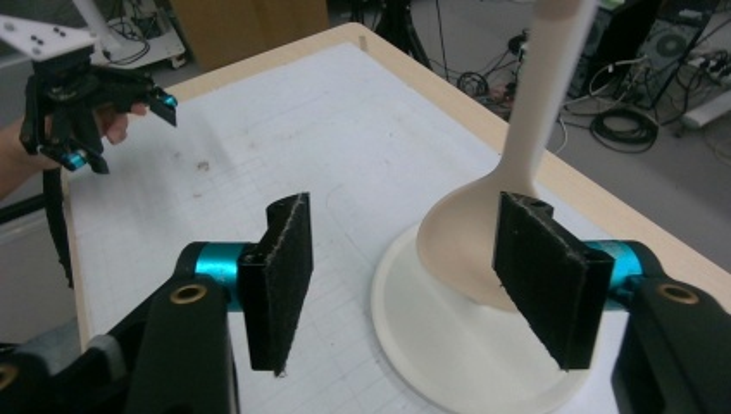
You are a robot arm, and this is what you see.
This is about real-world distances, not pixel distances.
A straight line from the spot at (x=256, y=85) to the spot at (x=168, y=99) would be 217 mm long.
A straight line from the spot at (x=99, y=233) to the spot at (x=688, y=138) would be 1805 mm long.
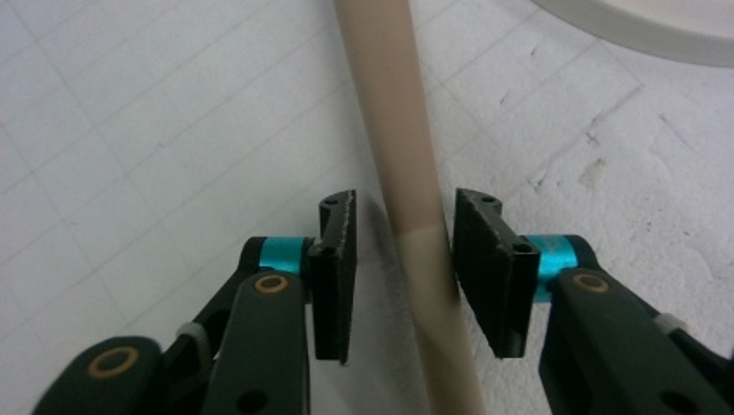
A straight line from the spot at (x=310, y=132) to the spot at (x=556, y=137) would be 72 mm long.
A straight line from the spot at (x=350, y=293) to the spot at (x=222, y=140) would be 65 mm long.
